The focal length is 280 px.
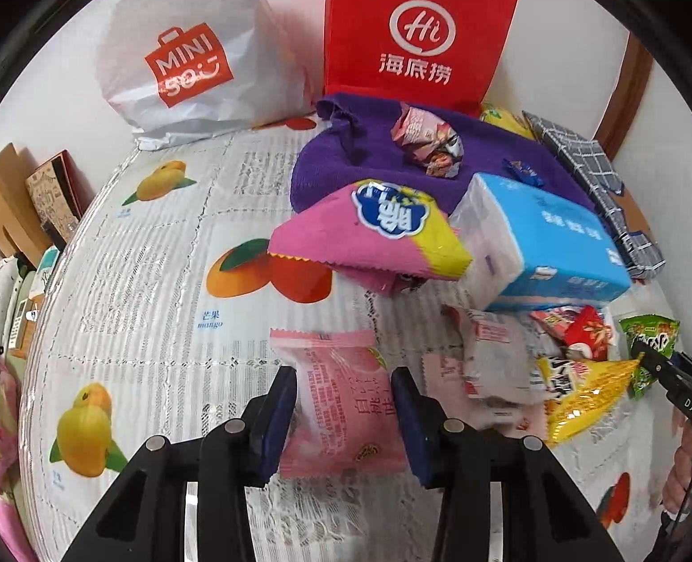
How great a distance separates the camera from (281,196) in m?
0.216

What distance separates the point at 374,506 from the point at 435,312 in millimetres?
119

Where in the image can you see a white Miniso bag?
(192, 70)

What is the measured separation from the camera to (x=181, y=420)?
0.113 m

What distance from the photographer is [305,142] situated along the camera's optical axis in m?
0.276

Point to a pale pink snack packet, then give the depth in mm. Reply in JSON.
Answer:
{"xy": [341, 405], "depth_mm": 100}

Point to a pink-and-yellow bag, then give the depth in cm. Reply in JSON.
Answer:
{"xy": [375, 235], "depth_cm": 12.5}

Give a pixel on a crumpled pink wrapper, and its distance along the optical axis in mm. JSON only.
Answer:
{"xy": [428, 142], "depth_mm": 216}

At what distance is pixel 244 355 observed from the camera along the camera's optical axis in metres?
0.139

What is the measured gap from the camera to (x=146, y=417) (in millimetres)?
109

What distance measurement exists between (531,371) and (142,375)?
0.226 m

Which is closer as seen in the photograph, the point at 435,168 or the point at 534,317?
the point at 534,317

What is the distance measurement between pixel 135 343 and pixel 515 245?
236 millimetres

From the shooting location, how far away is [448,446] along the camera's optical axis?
6.4 cm

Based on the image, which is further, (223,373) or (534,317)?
(534,317)

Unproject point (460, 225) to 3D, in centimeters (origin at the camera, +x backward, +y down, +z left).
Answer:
(-19.7, -4.4, -8.8)

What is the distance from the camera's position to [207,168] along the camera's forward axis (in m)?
0.238

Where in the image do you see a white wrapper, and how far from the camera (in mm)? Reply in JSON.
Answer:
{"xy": [495, 360], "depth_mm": 118}

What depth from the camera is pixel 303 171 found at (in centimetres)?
19.1

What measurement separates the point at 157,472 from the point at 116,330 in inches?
5.50

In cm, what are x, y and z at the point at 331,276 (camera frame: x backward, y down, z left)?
(-17.4, -0.3, 0.9)

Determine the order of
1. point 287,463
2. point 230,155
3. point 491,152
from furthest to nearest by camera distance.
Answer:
point 491,152 → point 230,155 → point 287,463
